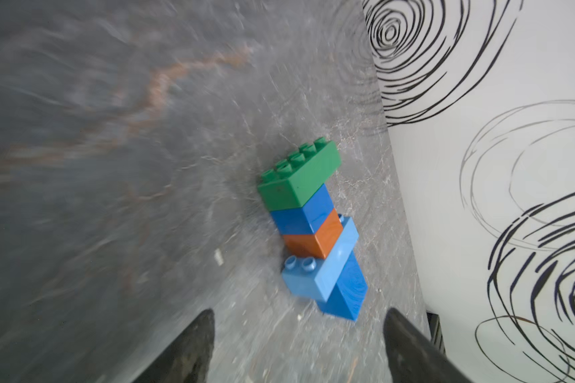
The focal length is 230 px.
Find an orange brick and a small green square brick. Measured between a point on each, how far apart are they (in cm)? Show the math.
Orange brick: at (314, 245), depth ≈ 15.0 cm
Small green square brick: at (301, 173), depth ≈ 14.4 cm
Offset in the image plane ≈ 4.6 cm
Depth offset = 15.0 − 14.4 = 0.6 cm
Total distance = √(offset in the image plane² + depth offset²) = √(4.6² + 0.6²) = 4.6 cm
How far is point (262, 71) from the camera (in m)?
0.174
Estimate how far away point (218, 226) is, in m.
0.132
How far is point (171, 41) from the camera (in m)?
0.124
